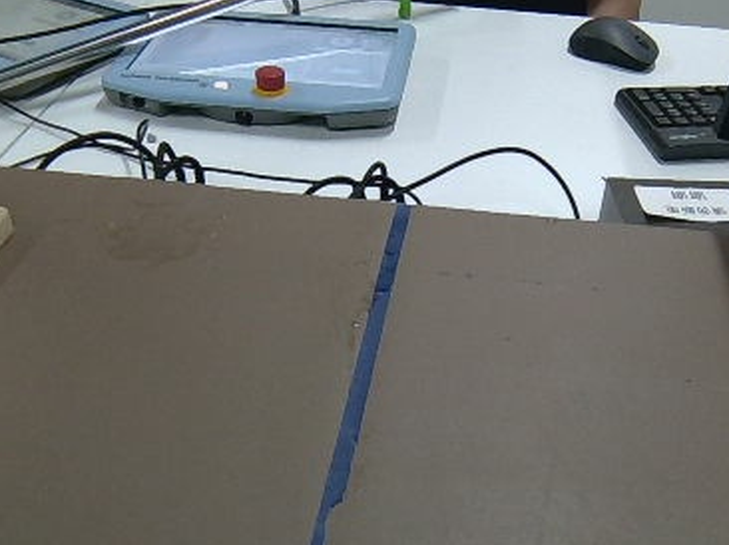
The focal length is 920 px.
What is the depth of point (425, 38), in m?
1.109
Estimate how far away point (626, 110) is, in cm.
97.1
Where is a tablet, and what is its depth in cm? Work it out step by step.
Position in the image: (238, 66)
Edge pixels: (112, 63), (405, 76)
Apparent span = sqrt((405 - 112)**2 + (76 - 63)**2) = 293 px
Real span ~ 29.8 cm
Depth = focal length * real span / apparent span = 920 * 29.8 / 293 = 93.6 cm
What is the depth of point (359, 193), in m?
0.673
